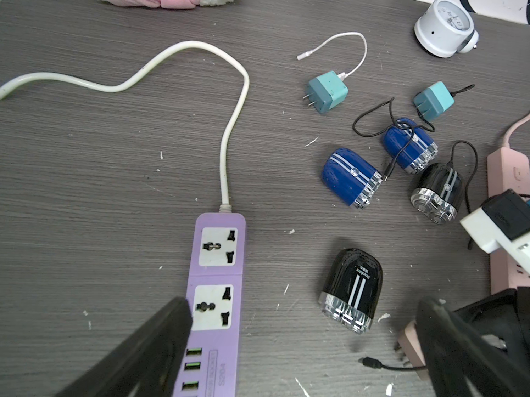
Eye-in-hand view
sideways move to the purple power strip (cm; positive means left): +7.5
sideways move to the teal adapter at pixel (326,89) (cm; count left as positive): -3.9
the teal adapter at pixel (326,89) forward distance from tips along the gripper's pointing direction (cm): 28.1
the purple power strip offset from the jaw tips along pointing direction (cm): 4.1
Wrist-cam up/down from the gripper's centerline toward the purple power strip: down
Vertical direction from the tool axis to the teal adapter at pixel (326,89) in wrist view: up
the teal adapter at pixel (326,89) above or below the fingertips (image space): above
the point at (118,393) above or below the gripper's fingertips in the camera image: below
